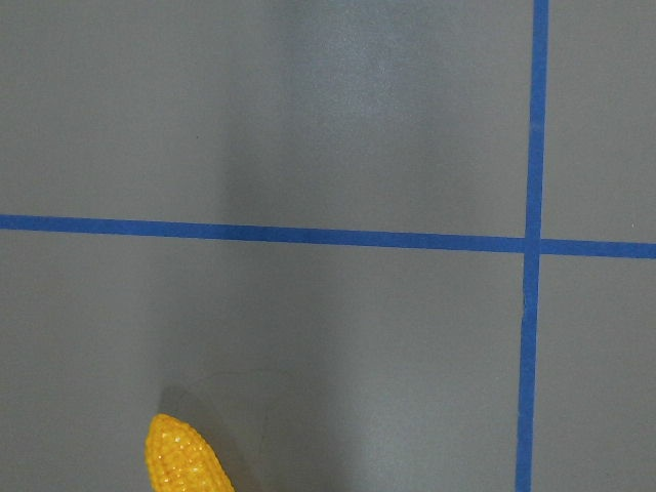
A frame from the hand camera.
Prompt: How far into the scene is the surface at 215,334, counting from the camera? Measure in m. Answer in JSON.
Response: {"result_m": 0.313}

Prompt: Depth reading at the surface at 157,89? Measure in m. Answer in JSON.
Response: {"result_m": 0.319}

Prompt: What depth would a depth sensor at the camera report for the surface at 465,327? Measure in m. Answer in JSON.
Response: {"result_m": 0.305}

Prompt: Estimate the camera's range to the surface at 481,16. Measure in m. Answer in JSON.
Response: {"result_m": 0.310}

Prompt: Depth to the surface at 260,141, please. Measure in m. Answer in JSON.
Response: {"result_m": 0.315}

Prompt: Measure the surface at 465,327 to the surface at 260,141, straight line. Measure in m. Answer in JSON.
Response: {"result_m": 0.181}

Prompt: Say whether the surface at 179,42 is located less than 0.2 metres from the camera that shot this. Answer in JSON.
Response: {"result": false}

